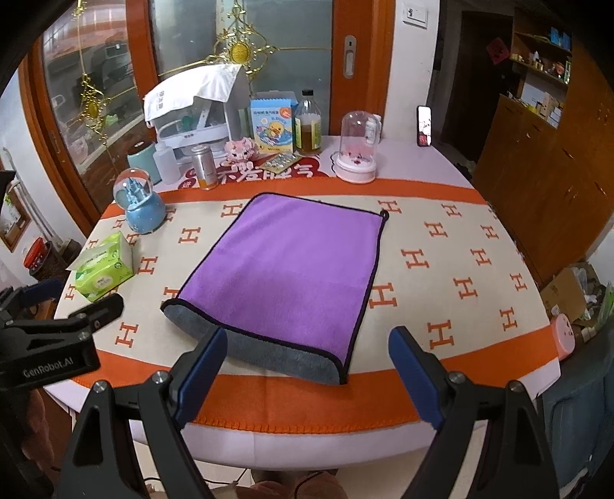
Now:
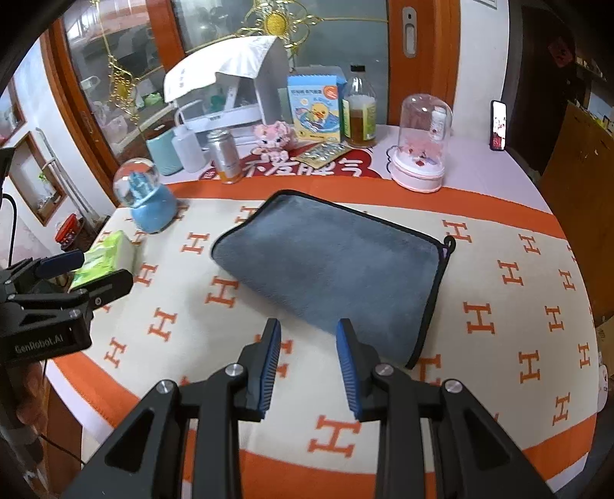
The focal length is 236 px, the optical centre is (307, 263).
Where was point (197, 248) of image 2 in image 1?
[192, 239]
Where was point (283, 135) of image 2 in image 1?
[249, 149]
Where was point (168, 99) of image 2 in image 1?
[147, 119]
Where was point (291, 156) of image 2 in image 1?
[255, 166]
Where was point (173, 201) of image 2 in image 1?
[163, 205]
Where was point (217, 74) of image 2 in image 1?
[195, 97]
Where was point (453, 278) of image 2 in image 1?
[389, 236]
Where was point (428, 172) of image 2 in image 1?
[363, 167]
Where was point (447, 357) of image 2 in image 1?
[396, 283]
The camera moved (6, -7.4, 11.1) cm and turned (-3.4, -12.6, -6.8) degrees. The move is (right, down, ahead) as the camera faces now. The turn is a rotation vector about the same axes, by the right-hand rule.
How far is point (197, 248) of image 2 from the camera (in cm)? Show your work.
Same point in image 1: (192, 239)
Lens distortion: too large to triangulate
Depth: about 36.5 cm
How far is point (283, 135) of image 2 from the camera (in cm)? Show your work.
Same point in image 1: (249, 149)
Lens distortion: too large to triangulate
Depth: about 45.6 cm
